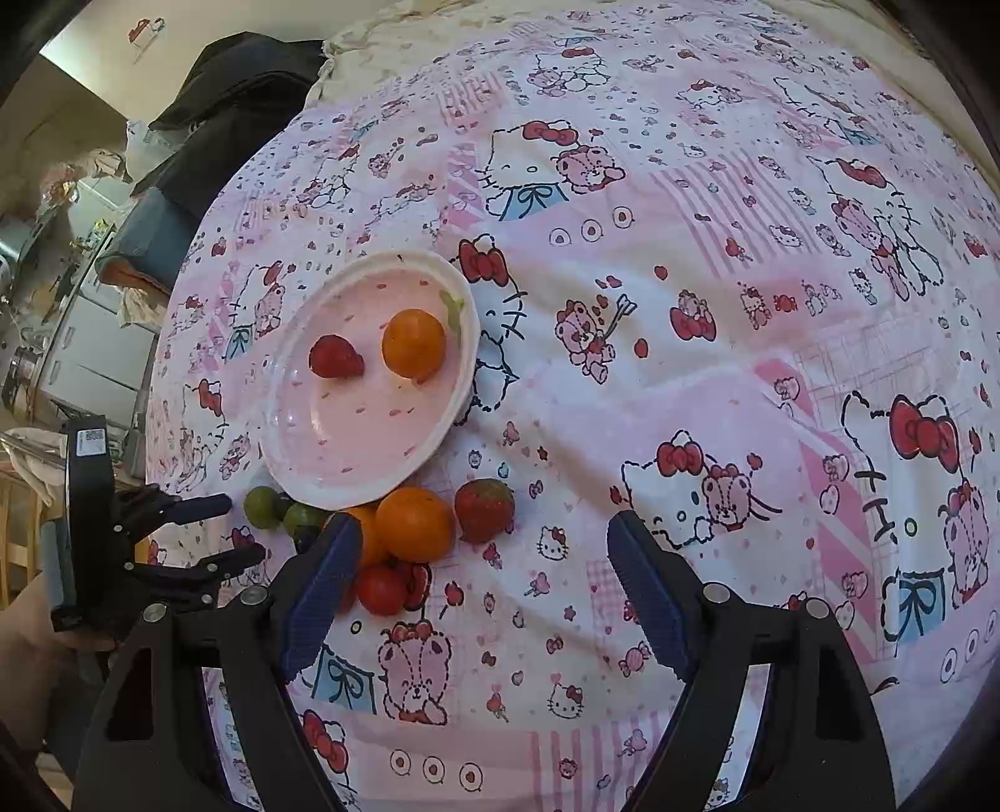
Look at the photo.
Compared with the plate seen at (338,443), is the strawberry seen at (484,503) closer to the camera or farther from it?
Closer.
Which way must the plate seen at (338,443) move to be centred horizontally in the photo, right or left?
Right.
From what you can see, is the strawberry seen at (484,503) narrow enough to fit between fingers opened to 1 centimetre? Reply YES or NO.
NO.
The spot occupied by the orange seen at (414,523) is where the strawberry seen at (484,503) needs to end up; what move in the camera's left/right, up/down and forward/back directions gets it there?
Left: 3.6 centimetres, then down: 1.3 centimetres, then forward: 0.7 centimetres.
